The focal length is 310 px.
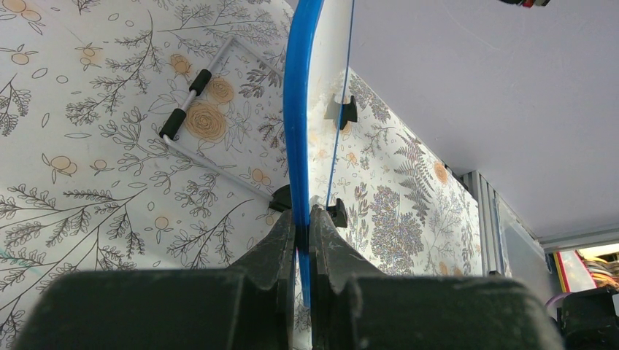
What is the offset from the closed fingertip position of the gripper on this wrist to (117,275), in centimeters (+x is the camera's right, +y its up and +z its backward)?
(-1.9, 0.8, 11.5)

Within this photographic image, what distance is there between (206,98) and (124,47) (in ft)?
0.234

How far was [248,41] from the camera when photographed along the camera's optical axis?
339mm

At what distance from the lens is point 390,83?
517 millimetres

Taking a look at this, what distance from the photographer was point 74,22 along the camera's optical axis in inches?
8.93

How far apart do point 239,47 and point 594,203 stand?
0.757 m

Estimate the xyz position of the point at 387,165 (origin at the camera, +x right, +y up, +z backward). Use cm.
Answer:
(10.5, 1.8, -43.3)

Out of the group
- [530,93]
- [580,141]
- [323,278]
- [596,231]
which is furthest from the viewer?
[596,231]

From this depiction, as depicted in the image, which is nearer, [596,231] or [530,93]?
[530,93]

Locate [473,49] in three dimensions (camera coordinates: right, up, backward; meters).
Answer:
(0.242, 0.192, -0.464)

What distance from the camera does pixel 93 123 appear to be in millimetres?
212

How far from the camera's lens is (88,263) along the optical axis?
0.183 meters

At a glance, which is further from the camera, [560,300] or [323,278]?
[560,300]

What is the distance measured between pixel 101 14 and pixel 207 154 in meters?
0.136

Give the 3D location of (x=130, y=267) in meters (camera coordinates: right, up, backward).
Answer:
(-0.114, -0.056, -0.196)

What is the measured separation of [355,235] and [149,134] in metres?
0.222

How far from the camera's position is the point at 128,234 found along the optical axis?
20.2 centimetres

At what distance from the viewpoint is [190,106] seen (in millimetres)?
265

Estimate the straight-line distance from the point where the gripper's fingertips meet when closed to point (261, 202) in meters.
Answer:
0.134

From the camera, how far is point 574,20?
1.362ft

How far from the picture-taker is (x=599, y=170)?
58.2cm

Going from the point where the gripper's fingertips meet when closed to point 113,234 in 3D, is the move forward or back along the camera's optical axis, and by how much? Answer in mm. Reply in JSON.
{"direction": "forward", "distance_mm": 47}

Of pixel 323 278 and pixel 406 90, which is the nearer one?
pixel 323 278

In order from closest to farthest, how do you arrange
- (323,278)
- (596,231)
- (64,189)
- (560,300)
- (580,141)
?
(323,278)
(64,189)
(560,300)
(580,141)
(596,231)

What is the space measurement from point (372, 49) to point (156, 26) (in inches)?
12.33

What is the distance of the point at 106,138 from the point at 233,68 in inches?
5.59

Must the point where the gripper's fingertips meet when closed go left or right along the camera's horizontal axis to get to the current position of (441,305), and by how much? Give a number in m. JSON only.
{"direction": "right", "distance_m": 0.016}
